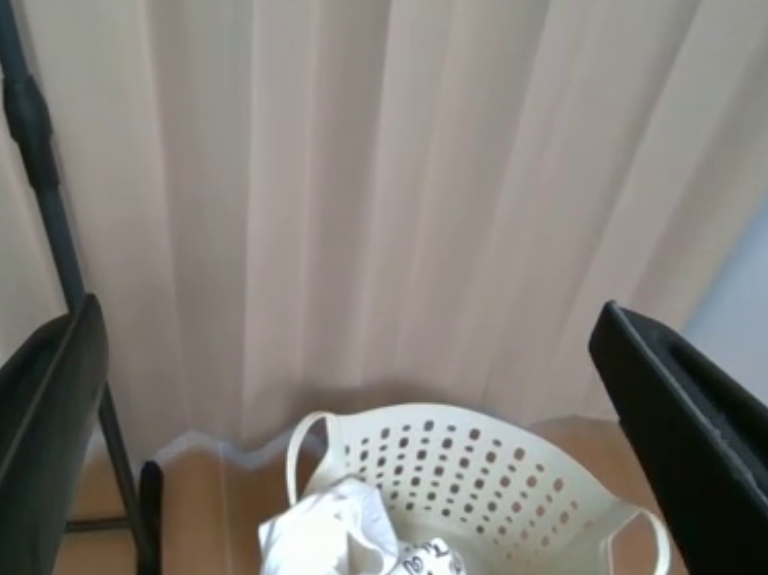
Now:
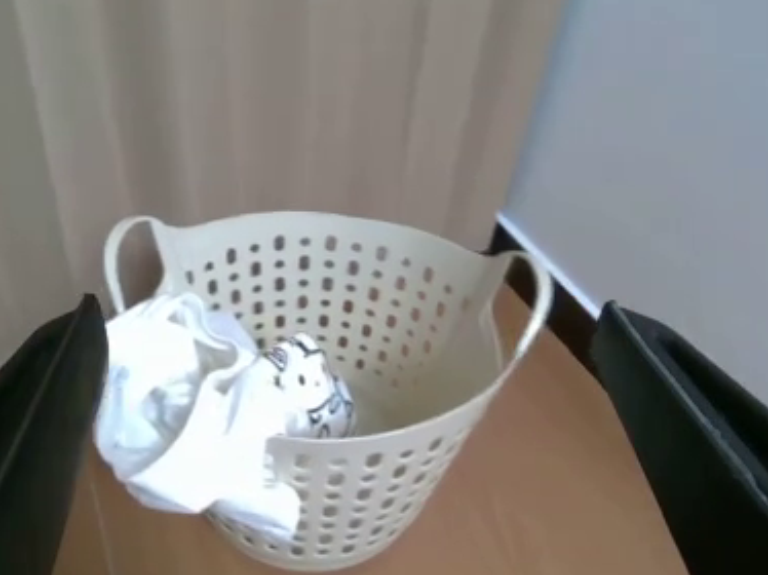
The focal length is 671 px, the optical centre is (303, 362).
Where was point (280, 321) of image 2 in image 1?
[415, 481]
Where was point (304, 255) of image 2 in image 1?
[448, 438]
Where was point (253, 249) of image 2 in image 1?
[405, 428]
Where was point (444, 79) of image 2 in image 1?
[607, 285]
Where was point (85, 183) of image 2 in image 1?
[272, 338]
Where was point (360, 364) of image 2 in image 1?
[480, 529]
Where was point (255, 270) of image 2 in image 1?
[403, 443]
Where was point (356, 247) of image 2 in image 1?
[496, 442]
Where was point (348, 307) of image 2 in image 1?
[479, 484]
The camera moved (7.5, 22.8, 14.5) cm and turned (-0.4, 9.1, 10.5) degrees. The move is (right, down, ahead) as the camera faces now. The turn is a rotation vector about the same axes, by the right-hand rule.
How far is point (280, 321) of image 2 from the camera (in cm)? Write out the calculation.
Same point in image 1: (415, 481)
Lens distortion: small
With the camera's turn undone = (415, 481) rotated by (0.4, -9.1, -10.5) degrees = (327, 462)
Disparity in y = 462 − 321 = 141 px
Pixels from centre = 462 − 362 = 100 px
Depth = (focal length × move down − pixels from centre × move ahead) / disparity = (671 × 22.8 − 100 × 14.5) / 141 = (15298.8 − 1450) / 141 = 13848.8 / 141 = 98.2 cm
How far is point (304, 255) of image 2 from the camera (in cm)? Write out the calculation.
Same point in image 1: (448, 438)
Lens distortion: small
With the camera's turn undone = (448, 438) rotated by (0.4, -9.1, -10.5) degrees = (350, 414)
Disparity in y = 414 − 255 = 159 px
Pixels from centre = 414 − 362 = 52 px
Depth = (focal length × move down − pixels from centre × move ahead) / disparity = (671 × 22.8 − 52 × 14.5) / 159 = (15298.8 − 754) / 159 = 14544.8 / 159 = 91.5 cm
